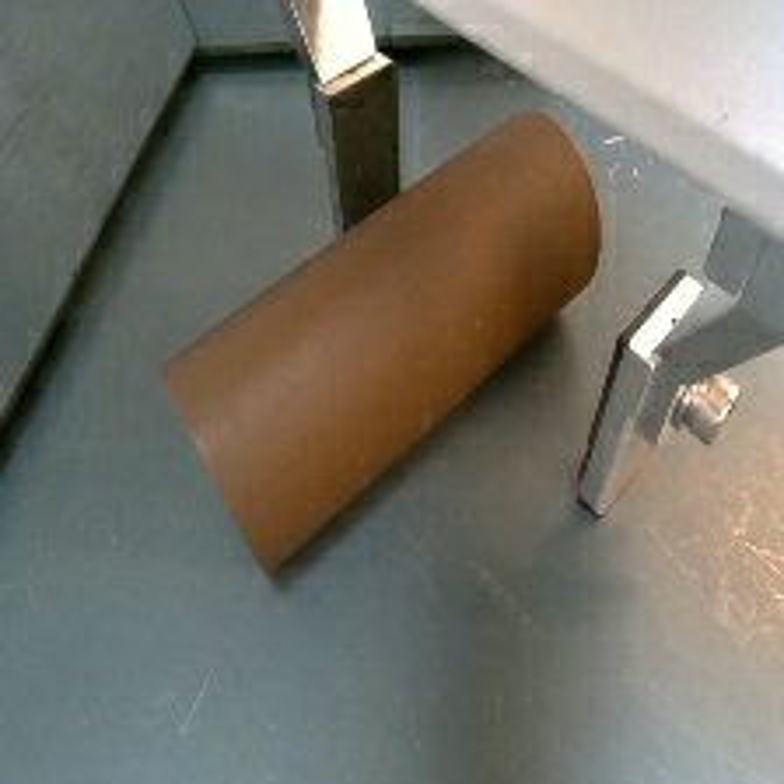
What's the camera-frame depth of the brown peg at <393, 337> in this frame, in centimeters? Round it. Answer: The camera is 11 cm from the brown peg at <393, 337>.
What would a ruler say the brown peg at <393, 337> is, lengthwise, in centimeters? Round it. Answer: About 10 cm.
